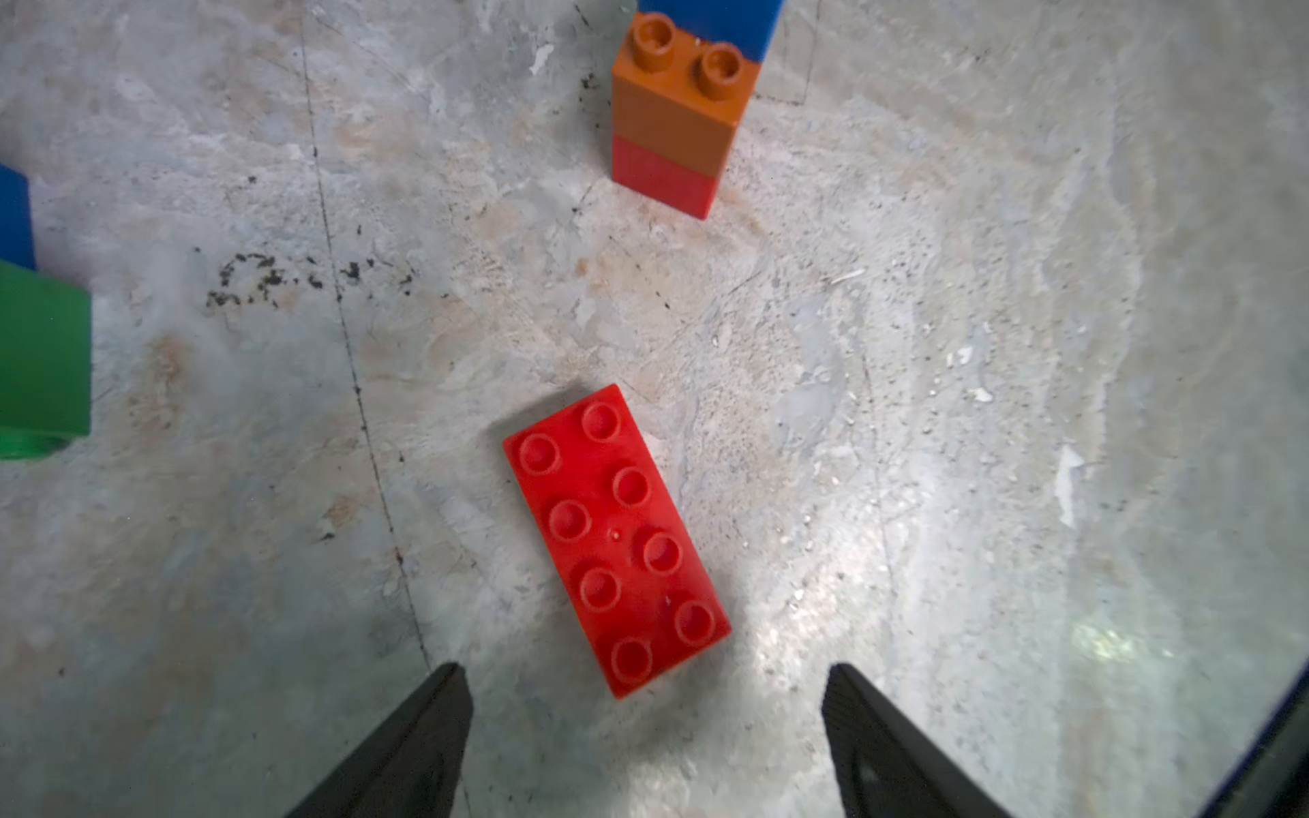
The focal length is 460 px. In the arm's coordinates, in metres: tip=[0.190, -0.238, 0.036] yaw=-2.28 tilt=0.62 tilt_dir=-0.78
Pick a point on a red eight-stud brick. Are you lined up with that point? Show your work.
Red eight-stud brick: pixel (617, 542)
Spot straight below the gripper: (644, 657)
Error right in the image ≈ -0.007 m
Error up in the image ≈ 0.024 m
Image right, in the arm's axes = (cos(yaw), sin(yaw)) = (cos(-2.28), sin(-2.28)) = (-0.651, -0.759)
Image up, in the arm's axes = (-sin(yaw), cos(yaw)) = (0.759, -0.651)
Move = error right × image right + error up × image up = -0.007 × (-0.651, -0.759) + 0.024 × (0.759, -0.651) = (0.023, -0.010) m
New position = tip + move = (0.190, -0.238) + (0.023, -0.010) = (0.213, -0.248) m
Length of the move = √(0.023² + (-0.010)²) = 0.025 m
Lined up (within 0.02 m)? 0.025 ≥ 0.02, so no
